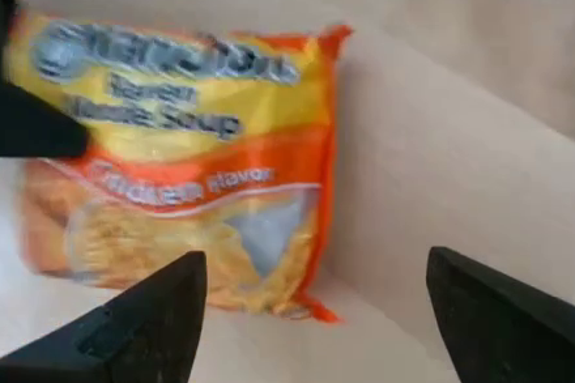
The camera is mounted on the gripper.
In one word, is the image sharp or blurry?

Blurry

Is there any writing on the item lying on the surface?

Yes, there is writing on it.

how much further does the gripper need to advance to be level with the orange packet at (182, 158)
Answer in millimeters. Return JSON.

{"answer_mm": 49}

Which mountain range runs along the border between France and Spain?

The Pyrenees run along the border between France and Spain.

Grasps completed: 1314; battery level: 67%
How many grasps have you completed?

1314 grasps

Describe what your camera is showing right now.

A yellow and orange packet of ramen noodle soup lies on a pale surface, with dark gripper parts at the edges of the view.

